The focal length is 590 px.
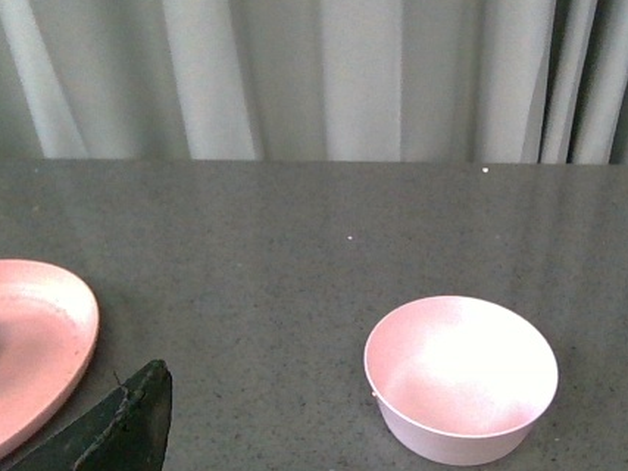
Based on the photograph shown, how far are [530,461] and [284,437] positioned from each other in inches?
6.15

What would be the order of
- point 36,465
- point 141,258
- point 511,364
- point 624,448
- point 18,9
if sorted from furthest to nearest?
point 18,9
point 141,258
point 511,364
point 624,448
point 36,465

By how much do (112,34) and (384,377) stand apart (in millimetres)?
526

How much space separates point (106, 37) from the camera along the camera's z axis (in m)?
0.70

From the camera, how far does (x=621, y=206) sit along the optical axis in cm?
60.8

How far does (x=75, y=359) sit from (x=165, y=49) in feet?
1.33

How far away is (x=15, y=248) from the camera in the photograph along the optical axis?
59.2cm

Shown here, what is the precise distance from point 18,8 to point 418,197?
0.48 meters

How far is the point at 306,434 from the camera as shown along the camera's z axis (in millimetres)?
380

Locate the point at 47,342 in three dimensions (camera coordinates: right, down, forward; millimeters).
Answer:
(-203, 82, 464)

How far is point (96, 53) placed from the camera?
2.302 ft

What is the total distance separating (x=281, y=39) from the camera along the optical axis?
0.69 metres

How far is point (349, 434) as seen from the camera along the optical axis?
379 mm

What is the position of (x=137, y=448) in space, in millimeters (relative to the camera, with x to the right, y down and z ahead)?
(-26, 31, 88)

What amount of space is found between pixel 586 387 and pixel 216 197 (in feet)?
1.40

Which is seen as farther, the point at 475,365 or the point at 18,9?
the point at 18,9

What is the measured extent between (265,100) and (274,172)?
0.09m

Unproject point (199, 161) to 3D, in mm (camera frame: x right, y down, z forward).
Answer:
(-142, -93, 751)

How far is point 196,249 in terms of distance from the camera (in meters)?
0.57

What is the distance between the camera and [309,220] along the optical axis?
0.61 meters

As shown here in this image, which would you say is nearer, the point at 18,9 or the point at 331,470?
the point at 331,470

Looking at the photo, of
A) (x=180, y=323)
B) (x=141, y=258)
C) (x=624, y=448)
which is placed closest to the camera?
(x=624, y=448)

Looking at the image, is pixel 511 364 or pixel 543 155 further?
pixel 543 155
